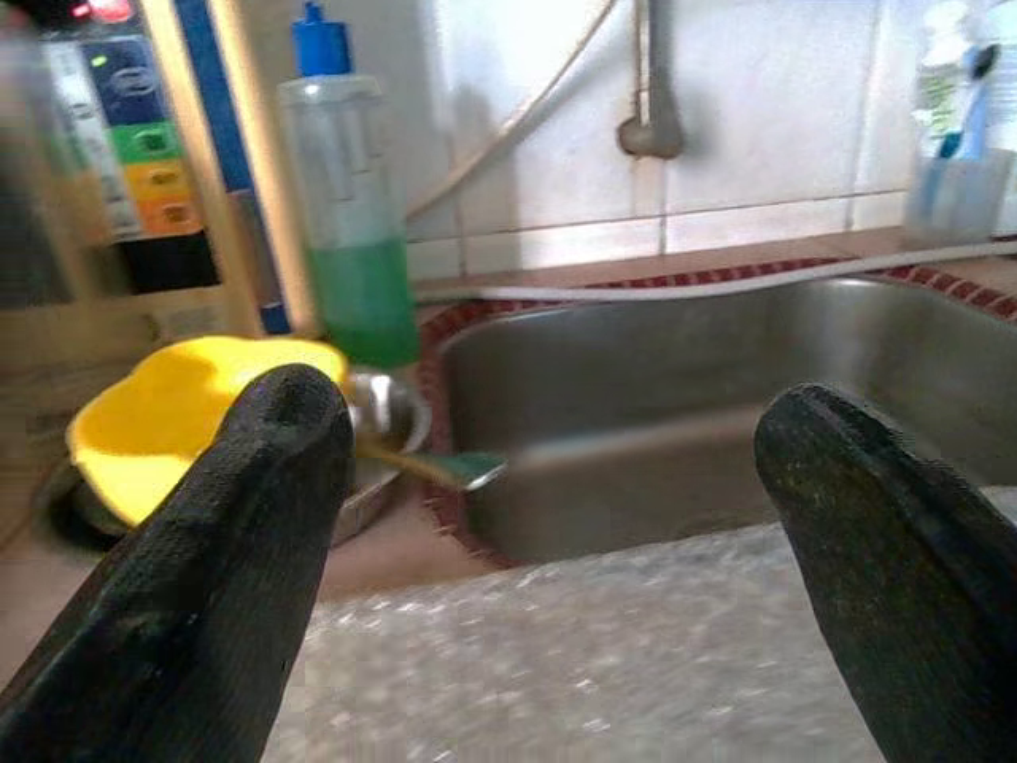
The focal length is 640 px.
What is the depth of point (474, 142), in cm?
54.2
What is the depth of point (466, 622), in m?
0.20
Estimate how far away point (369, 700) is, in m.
0.18
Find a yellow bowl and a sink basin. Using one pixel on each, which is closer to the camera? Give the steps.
Yellow bowl: pixel (139, 436), depth ≈ 27.0 cm
Sink basin: pixel (623, 409), depth ≈ 56.8 cm
Compare the depths: 27.0 < 56.8
Closer: yellow bowl
